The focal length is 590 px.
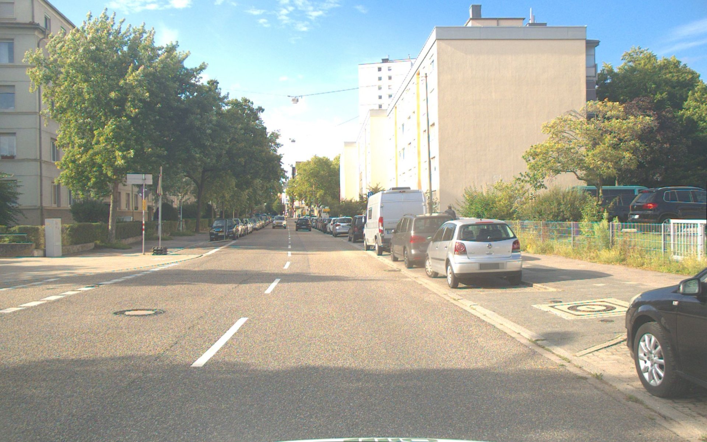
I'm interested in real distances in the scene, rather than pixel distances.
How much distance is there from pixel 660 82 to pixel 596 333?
164 feet

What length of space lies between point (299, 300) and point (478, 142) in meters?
39.9

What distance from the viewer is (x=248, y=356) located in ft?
21.8

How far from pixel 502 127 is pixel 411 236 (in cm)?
3298

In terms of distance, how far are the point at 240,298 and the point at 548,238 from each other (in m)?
13.9

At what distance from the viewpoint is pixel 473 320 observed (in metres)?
9.02

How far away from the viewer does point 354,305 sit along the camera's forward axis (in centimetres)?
1070

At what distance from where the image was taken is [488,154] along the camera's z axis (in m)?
48.8

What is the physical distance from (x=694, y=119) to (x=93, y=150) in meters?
43.8

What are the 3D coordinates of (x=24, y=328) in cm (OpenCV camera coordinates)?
(-460, 145, 819)

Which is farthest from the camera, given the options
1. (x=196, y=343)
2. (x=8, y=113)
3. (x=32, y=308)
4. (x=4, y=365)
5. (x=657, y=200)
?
(x=8, y=113)

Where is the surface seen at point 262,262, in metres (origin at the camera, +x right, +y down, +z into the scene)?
(-3.34, 1.46, 20.46)

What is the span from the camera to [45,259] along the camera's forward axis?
866 inches

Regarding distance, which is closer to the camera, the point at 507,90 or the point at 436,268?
the point at 436,268

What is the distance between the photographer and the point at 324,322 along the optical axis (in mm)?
8773

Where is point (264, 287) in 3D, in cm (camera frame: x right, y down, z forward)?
(-203, 144, 1276)

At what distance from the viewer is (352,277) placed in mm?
15546

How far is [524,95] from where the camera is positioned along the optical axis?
4892cm

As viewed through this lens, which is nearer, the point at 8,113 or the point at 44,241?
the point at 44,241

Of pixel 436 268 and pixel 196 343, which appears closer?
pixel 196 343

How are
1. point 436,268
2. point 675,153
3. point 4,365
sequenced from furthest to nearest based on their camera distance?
point 675,153 > point 436,268 > point 4,365

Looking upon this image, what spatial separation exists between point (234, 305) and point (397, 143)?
225ft

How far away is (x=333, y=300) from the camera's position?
36.9 ft
